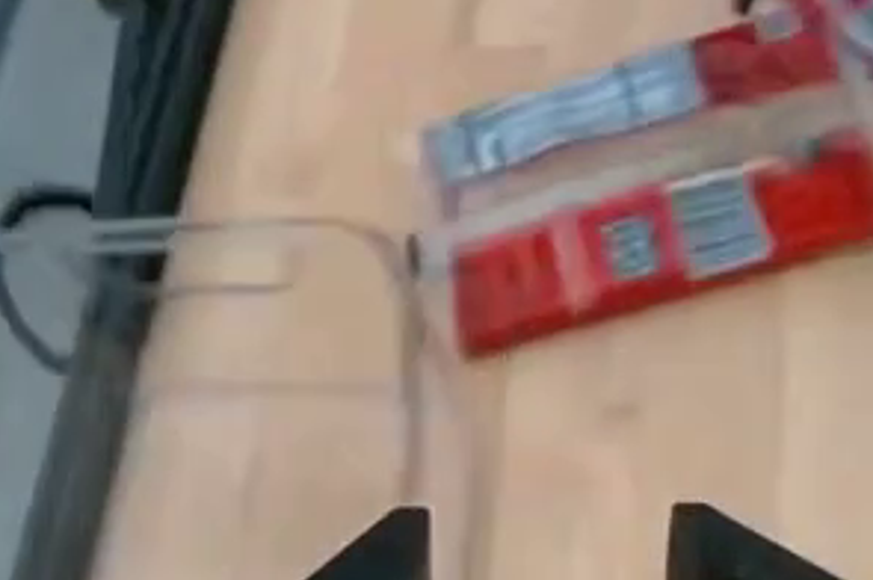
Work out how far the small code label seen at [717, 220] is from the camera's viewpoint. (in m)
Looks like 0.331 meters.
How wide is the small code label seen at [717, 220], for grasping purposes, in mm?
I'd estimate 28 millimeters.
